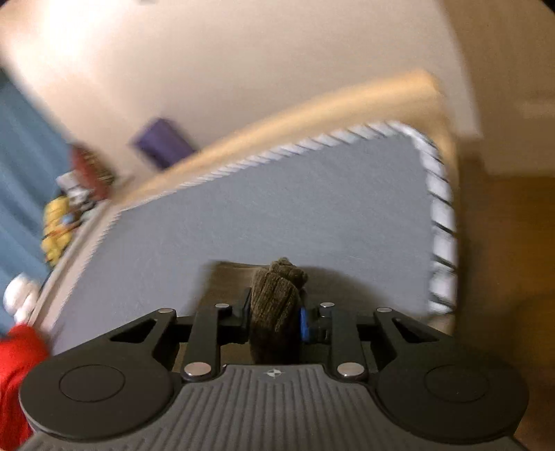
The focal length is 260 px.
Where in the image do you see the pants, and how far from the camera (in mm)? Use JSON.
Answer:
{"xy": [277, 295], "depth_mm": 119}

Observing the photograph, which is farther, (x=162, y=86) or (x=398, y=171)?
(x=162, y=86)

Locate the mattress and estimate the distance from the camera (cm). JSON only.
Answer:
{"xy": [277, 201], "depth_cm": 39.1}

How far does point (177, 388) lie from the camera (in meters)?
0.051

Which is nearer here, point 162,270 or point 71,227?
point 162,270

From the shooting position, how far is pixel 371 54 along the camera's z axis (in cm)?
58.6

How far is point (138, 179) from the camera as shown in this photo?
1375 millimetres

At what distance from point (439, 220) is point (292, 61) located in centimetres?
74.7

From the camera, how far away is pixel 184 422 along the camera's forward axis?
39 mm

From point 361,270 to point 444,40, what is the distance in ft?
2.303

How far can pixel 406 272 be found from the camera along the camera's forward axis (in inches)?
7.87

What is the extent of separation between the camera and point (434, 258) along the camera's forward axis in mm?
191

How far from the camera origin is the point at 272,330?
11.4cm

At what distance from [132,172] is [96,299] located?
94.0cm

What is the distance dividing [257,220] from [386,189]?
0.196 meters

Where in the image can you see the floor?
[502,260]

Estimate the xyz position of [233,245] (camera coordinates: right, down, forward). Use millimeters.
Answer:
(-68, 18, 384)

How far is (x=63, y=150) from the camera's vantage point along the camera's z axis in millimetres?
1471

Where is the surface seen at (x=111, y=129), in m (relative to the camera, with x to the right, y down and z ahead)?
(-0.987, -0.610, 1.214)

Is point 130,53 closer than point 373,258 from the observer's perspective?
No
